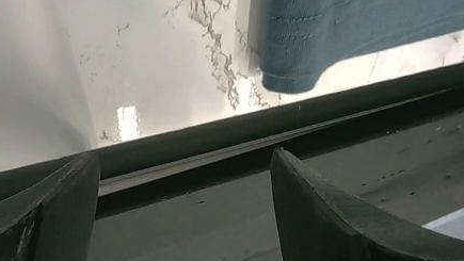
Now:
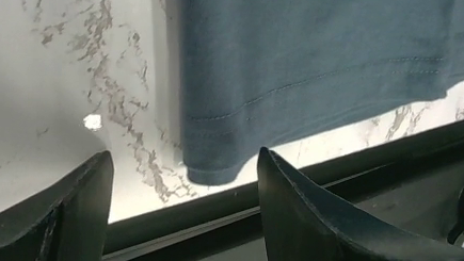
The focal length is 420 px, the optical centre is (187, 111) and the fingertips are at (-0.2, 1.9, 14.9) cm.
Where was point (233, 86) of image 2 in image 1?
out of view
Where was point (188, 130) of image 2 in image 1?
[270, 33]
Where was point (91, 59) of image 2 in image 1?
out of view
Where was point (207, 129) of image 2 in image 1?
[292, 31]
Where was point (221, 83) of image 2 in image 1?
out of view
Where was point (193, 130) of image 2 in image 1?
[277, 32]
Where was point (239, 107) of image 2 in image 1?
[327, 8]
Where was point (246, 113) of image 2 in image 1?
[333, 16]
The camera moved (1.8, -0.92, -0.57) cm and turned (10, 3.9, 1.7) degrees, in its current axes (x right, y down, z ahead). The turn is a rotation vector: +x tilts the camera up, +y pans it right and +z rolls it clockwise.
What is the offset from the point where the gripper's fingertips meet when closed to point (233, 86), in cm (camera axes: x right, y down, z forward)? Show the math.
Match in image 1: out of view, so can't triangulate
Depth by eye ≈ 15.3 cm
Right of the camera = (x - centre x) × depth / focal length = (233 - 187) × 15.3 / 420 = 1.7 cm
Down from the camera = (y - centre y) × depth / focal length = (86 - 111) × 15.3 / 420 = -0.9 cm
From the fingertips = (right, down, depth) - fingertips = (1.7, -0.9, 15.3) - (-0.2, 1.9, 14.9) = (1.9, -2.8, 0.4) cm
Between the fingers? no
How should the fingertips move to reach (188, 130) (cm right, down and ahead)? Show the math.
Match in image 1: (270, 33)
Lens distortion: small
Corrected for the turn = (270, 33) rotated by (-10, -3.9, -1.7) degrees = (238, 106)
Parallax in x = 238 - 188 = 50 px
Pixels from centre = 238 - 187 = 51 px
Depth = (focal length × move right - pixels from centre × move ahead) / parallax = (420 × 1.8 - 51 × (-0.57)) / 50 = (756 - (-29.07)) / 50 = 785.07 / 50 = 15.7 cm
Right of the camera = (x - centre x) × depth / focal length = (188 - 187) × 15.7 / 420 = 0.0 cm
Down from the camera = (y - centre y) × depth / focal length = (130 - 111) × 15.7 / 420 = 0.7 cm
From the fingertips = (right, down, depth) - fingertips = (0.0, 0.7, 15.7) - (-0.2, 1.9, 14.9) = (0.2, -1.2, 0.8) cm
Between the fingers? maybe
